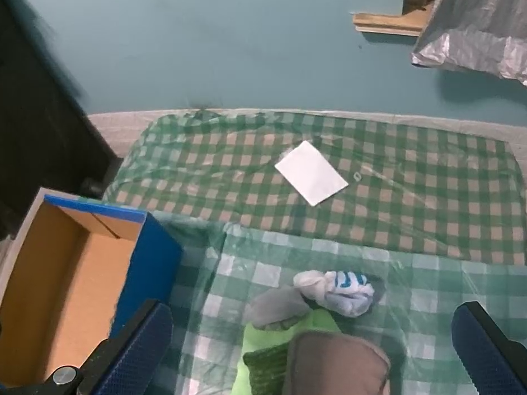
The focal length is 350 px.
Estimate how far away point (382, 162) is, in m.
0.924
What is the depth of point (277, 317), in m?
0.387
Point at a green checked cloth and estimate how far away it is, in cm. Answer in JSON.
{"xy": [426, 190], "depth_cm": 88.1}
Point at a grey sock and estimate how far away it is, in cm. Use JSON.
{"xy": [280, 306], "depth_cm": 39.1}
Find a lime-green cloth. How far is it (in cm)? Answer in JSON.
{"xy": [258, 339], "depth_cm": 40.4}
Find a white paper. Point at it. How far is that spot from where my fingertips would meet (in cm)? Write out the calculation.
Where the fingertips would meet: pixel (314, 303), depth ≈ 12.9 cm
White paper: pixel (304, 167), depth ≈ 93.0 cm
Forward = object depth − fingertip depth = 93.0 − 12.9 = 80.1 cm
Right of the fingertips ≈ -1.9 cm
Down from the fingertips ≈ -14.5 cm
Total distance = √(forward² + right² + down²) = √(80.1² + (-1.9)² + (-14.5)²) = 81.4 cm
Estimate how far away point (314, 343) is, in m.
0.351
